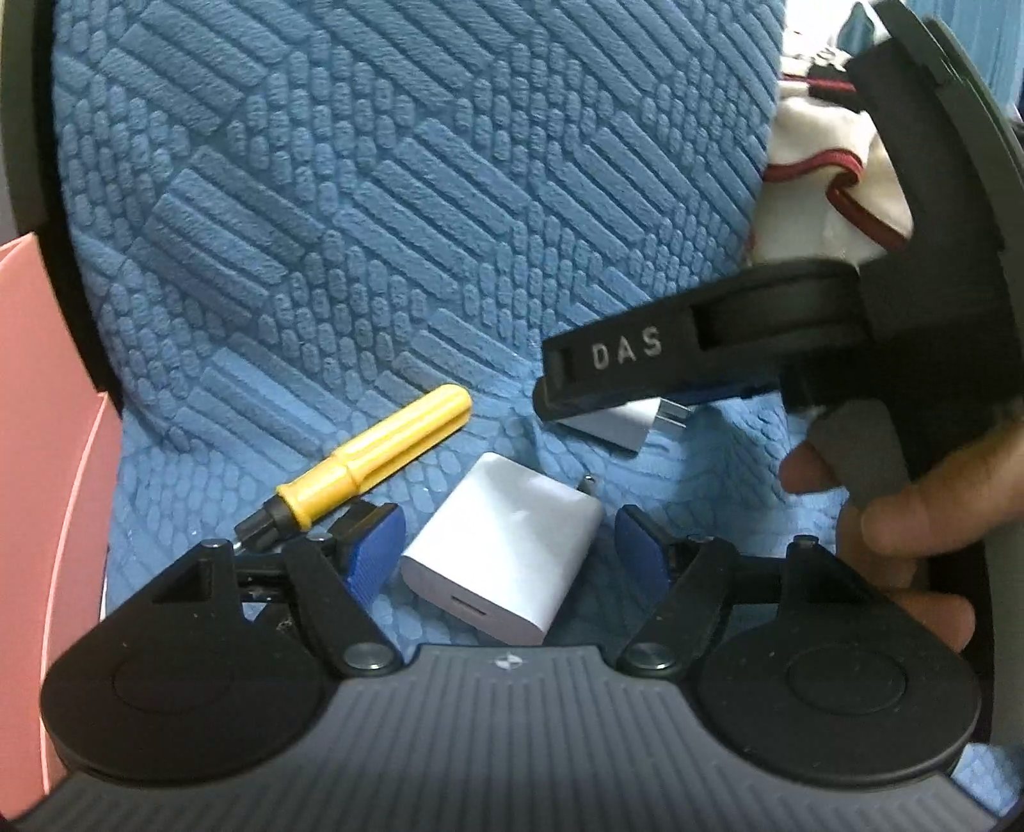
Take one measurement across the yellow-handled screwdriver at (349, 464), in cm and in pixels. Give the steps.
Real span ≈ 2.1 cm
Opposite edges: (338, 447), (367, 490)
Span in pixels = √((367 - 338)² + (490 - 447)²) = 52 px
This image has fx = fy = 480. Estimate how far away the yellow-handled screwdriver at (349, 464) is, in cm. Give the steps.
Depth = focal length · real span / span in pixels = 480 · 2.1 / 52 = 19.4 cm
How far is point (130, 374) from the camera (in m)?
0.171
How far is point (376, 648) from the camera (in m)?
0.062
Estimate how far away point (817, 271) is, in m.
0.071
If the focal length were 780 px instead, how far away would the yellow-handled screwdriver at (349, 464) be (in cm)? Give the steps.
Depth = focal length · real span / span in pixels = 780 · 2.1 / 52 = 31.5 cm
